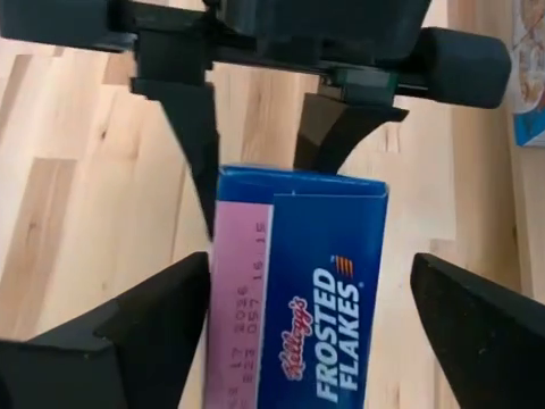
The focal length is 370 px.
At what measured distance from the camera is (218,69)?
0.328 m

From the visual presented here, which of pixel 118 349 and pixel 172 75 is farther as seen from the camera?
pixel 172 75

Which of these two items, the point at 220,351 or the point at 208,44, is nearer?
the point at 220,351

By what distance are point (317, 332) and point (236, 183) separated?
1.55 inches

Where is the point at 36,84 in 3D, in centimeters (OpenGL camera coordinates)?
(-21.3, 10.8, -33.1)

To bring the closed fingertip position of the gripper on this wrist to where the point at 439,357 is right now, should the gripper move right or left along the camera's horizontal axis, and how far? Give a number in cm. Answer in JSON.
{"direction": "right", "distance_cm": 3.0}

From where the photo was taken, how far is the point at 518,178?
0.248 metres

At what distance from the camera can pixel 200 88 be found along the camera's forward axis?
0.425 ft

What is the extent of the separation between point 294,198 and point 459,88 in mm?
107

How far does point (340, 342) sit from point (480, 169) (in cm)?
26.9

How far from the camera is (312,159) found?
16.9 cm

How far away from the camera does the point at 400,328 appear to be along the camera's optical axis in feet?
0.882

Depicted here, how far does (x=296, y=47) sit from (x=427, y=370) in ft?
0.788

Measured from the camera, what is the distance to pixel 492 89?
5.92 inches

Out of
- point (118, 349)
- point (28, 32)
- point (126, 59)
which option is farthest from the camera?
point (126, 59)

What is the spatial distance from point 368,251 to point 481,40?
12.1cm

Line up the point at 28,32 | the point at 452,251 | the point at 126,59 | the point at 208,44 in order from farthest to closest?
the point at 126,59 > the point at 452,251 > the point at 208,44 > the point at 28,32

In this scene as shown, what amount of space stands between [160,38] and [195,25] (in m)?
0.013

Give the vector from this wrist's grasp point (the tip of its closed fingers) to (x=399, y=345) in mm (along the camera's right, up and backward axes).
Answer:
(81, -85, -157)

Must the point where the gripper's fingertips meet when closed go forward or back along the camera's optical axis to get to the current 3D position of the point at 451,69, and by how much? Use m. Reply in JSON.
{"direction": "forward", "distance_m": 0.035}

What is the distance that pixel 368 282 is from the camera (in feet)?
0.280

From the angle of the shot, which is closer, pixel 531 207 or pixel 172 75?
pixel 172 75

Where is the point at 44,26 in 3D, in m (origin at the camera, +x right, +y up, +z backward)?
(-0.068, 0.053, -0.109)

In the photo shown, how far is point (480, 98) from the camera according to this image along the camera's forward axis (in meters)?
0.151

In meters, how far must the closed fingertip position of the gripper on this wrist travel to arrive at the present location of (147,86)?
0.082

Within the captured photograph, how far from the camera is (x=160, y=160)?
1.012 ft

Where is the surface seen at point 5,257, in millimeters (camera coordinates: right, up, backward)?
(-213, -42, -292)
